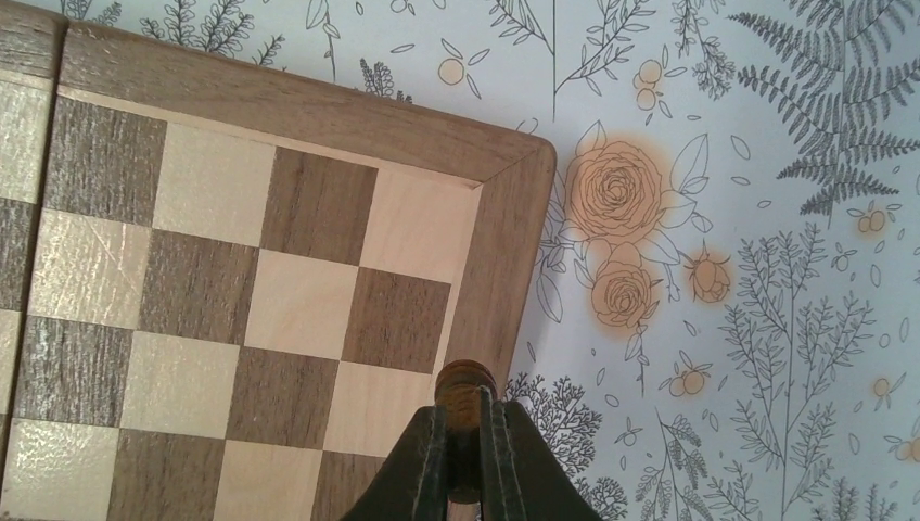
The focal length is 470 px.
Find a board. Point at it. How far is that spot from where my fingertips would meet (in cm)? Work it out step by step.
Where the fingertips would meet: at (471, 430), depth: about 9.5 cm
Board: at (292, 221), depth: about 14.0 cm
Forward = object depth - fingertip depth = 14.0 - 9.5 = 4.5 cm
Right of the fingertips: about -5.3 cm
Down from the fingertips: about -4.7 cm
Total distance = sqrt(forward^2 + right^2 + down^2) = sqrt(4.5^2 + (-5.3)^2 + (-4.7)^2) = 8.4 cm
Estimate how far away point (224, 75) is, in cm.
13.2
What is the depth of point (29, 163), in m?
0.126
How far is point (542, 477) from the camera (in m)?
0.062
